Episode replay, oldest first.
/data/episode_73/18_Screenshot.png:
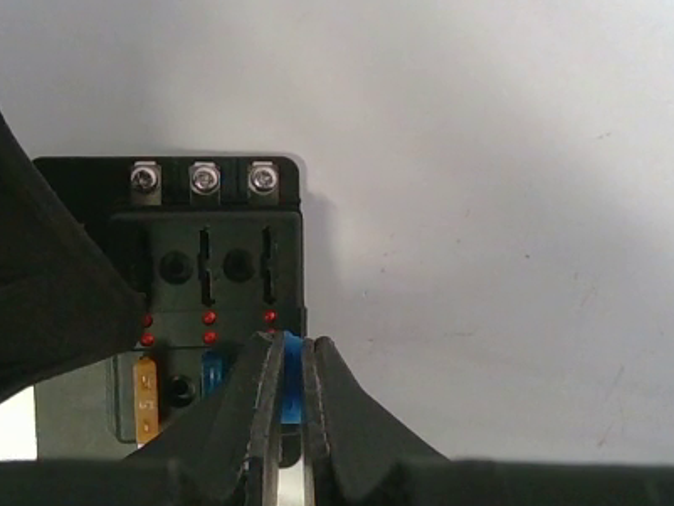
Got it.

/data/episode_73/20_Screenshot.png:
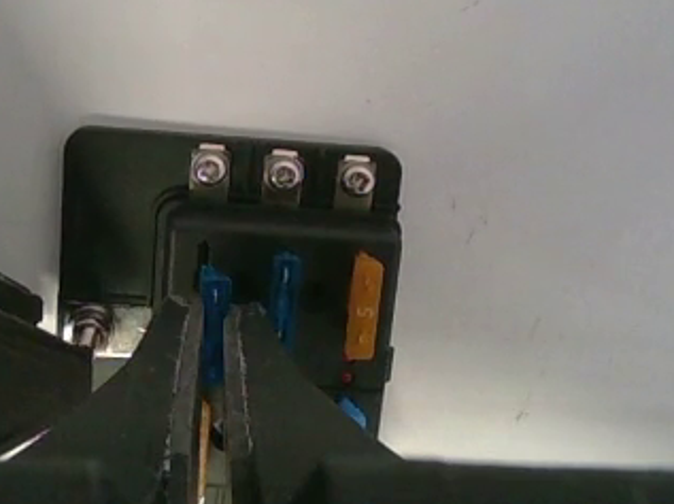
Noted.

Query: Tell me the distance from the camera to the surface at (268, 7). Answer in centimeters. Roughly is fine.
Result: Approx. 17 centimeters
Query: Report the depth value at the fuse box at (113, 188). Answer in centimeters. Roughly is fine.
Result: Approx. 17 centimeters
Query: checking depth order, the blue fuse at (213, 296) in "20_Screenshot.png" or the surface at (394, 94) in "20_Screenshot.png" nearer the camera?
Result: The blue fuse at (213, 296) in "20_Screenshot.png"
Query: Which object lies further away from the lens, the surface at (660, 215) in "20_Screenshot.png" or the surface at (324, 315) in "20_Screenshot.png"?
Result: The surface at (660, 215) in "20_Screenshot.png"
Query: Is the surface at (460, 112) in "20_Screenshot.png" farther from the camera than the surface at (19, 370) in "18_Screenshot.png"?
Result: Yep
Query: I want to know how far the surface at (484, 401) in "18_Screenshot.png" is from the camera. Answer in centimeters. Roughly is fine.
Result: Approx. 19 centimeters
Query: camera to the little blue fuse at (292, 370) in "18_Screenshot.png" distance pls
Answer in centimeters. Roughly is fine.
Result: Approx. 12 centimeters
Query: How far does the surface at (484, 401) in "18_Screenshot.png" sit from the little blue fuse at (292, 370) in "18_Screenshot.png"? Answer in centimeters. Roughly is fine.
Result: Approx. 9 centimeters
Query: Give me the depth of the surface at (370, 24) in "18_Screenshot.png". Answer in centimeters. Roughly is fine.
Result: Approx. 18 centimeters
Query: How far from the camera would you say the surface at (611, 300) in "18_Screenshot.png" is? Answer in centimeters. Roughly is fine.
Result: Approx. 19 centimeters
